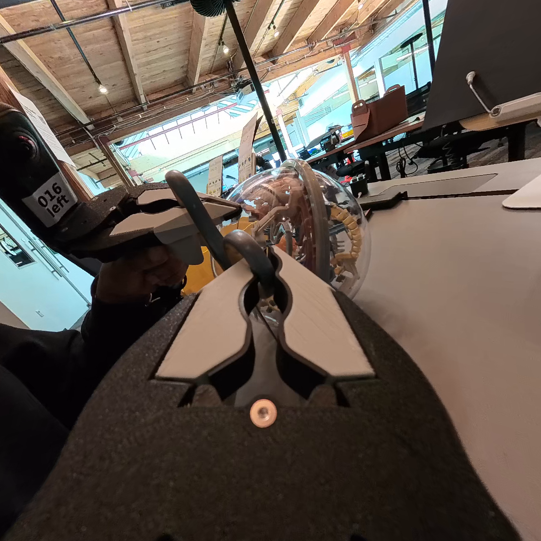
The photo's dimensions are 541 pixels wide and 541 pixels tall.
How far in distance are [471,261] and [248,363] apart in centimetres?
34.2

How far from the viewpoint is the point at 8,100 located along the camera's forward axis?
1319 millimetres

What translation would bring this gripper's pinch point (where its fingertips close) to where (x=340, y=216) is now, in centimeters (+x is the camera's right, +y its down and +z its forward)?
(6.6, -3.6, 6.0)

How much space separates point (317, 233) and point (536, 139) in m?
3.83

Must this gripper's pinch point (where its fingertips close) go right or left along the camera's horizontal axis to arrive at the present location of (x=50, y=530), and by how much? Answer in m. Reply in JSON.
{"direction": "left", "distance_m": 0.037}

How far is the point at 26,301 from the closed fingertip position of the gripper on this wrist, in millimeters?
4820

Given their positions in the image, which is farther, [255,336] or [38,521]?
[255,336]

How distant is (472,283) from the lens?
25.8 centimetres

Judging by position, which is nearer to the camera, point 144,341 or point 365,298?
point 144,341

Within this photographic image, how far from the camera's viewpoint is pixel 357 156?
3.81 meters

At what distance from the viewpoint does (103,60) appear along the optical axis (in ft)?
12.08

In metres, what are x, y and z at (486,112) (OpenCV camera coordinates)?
(0.313, -0.230, 0.329)

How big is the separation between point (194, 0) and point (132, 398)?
6.849 feet

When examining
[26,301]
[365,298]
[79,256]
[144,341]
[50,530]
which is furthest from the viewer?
[26,301]

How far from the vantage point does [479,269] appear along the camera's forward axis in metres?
0.27

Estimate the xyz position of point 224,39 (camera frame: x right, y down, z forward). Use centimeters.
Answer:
(-93.3, -468.9, 459.7)

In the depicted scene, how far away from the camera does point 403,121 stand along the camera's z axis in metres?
2.11

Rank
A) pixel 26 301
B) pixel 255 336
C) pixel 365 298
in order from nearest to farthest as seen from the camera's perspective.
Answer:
pixel 365 298 → pixel 255 336 → pixel 26 301

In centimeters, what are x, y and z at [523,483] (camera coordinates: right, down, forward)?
(14.0, 11.8, 12.5)

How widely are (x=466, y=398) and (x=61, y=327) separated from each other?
504.2 centimetres

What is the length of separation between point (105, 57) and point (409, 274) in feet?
18.26

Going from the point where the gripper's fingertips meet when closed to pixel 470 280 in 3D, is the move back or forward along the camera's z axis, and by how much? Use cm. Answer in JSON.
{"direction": "forward", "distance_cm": 10.9}

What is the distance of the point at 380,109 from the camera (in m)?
1.97

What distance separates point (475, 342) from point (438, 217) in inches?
11.87

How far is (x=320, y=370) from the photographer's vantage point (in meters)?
0.07

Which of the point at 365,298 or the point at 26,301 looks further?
the point at 26,301

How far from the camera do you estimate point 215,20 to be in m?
3.96
